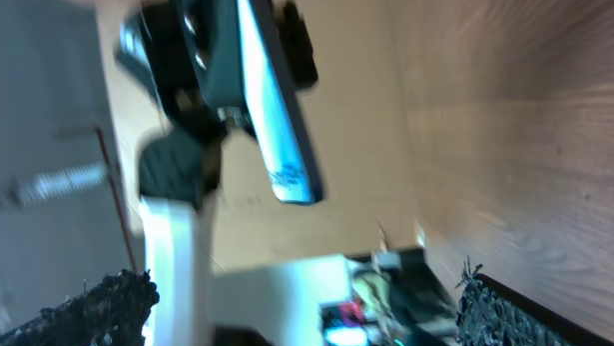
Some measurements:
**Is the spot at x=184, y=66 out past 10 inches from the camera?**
No

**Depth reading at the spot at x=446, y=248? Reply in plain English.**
It's roughly 28.6 inches from the lens.

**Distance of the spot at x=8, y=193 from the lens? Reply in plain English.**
The depth is 112.4 inches.

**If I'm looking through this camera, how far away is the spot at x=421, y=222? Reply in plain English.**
It's 36.1 inches away.

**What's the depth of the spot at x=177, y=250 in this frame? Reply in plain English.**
The depth is 11.9 inches.

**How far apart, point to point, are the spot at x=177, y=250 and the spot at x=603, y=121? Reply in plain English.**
Somewhere around 15.0 inches.

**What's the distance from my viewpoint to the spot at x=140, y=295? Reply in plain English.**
Maybe 3.6 inches.

